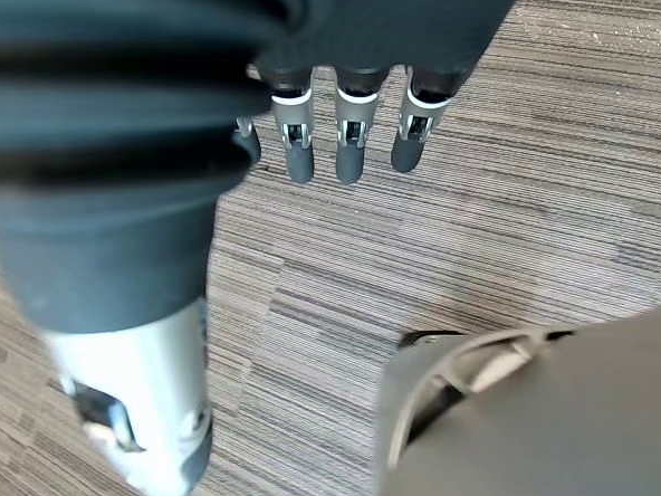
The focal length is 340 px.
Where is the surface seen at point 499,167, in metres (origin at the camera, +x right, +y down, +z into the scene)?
(0.241, -0.115, 0.489)

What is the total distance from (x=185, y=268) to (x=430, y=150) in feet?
1.717

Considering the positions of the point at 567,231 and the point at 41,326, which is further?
the point at 567,231

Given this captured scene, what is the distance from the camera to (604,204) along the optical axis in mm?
447

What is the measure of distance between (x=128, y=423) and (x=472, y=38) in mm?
94

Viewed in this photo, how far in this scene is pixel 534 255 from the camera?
459 millimetres

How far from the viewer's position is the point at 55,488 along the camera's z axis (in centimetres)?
68.2

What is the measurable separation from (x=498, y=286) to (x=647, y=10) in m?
0.437

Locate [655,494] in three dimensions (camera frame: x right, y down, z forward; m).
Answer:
(0.099, 0.075, 0.097)

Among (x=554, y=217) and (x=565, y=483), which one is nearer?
(x=565, y=483)

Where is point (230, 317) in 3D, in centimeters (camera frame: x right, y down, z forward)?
(-18.2, 12.7, 60.7)

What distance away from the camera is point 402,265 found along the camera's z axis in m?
0.506

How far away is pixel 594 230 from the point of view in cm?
44.5

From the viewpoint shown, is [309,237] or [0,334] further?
[0,334]

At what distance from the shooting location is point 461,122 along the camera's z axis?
1.692 feet

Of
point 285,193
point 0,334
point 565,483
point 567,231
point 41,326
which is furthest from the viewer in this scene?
point 0,334

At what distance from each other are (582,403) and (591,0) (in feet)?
2.018

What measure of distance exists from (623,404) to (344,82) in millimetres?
157

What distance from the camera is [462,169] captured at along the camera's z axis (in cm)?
50.3

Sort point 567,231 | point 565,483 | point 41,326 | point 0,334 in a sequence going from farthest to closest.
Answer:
1. point 0,334
2. point 567,231
3. point 565,483
4. point 41,326

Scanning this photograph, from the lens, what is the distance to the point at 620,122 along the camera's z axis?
1.501ft

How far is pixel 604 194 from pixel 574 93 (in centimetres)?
15.0

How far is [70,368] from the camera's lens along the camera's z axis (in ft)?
0.175
